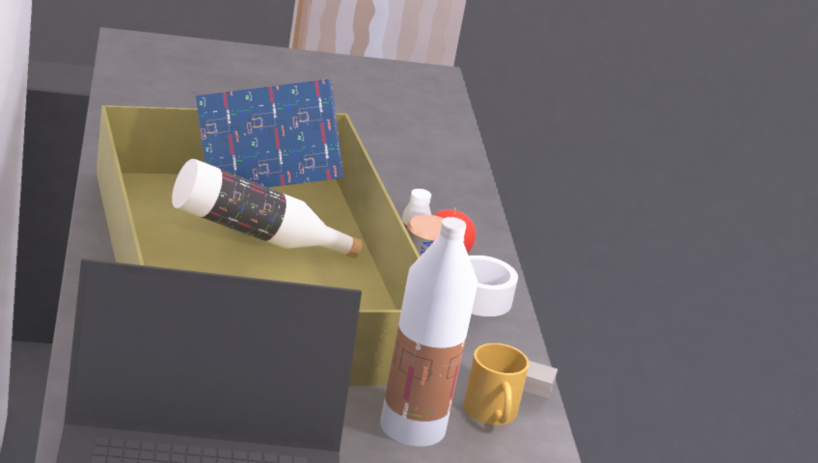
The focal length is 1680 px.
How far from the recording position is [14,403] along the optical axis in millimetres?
3681

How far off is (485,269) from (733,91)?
3.575 meters

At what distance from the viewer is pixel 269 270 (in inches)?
99.09

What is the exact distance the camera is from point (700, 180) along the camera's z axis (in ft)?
17.240

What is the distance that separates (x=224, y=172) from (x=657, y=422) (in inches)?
73.89

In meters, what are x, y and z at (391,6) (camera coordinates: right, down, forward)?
(-0.044, -0.560, 4.183)

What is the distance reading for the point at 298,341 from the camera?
6.891 ft

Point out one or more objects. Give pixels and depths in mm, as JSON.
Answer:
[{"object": "bottle", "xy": [255, 209], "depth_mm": 2460}]

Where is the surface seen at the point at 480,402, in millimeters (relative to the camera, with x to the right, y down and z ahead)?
(96, 230, 2256)

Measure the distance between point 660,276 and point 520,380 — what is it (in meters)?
2.487

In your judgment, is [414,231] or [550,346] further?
[550,346]

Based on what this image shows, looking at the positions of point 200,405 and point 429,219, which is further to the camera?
point 429,219

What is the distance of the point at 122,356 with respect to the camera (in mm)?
2082

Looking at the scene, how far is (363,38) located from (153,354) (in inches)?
87.96

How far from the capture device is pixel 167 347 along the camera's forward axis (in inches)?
82.11

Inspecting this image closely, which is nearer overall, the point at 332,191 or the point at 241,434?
the point at 241,434

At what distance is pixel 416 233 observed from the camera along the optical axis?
247.3 centimetres

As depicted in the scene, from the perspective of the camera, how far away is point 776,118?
19.015 ft
